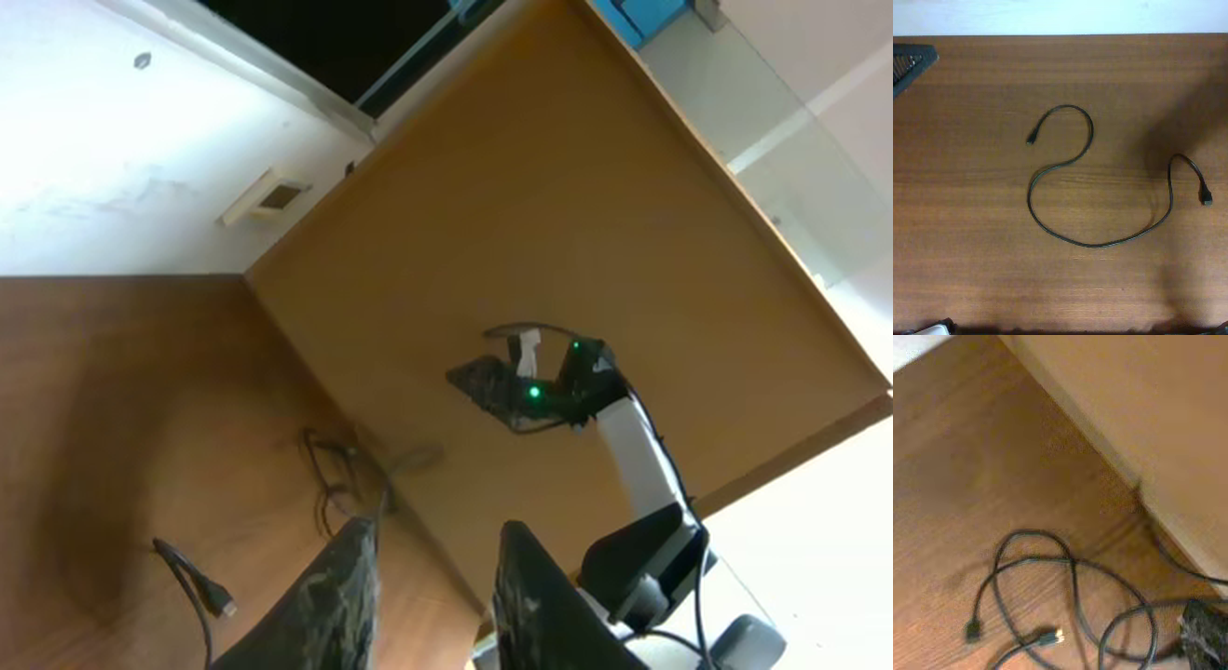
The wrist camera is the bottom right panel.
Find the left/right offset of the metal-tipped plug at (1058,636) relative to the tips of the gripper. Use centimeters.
Close to 2.2 cm right.
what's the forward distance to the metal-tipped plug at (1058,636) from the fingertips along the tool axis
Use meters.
It's 0.172 m.
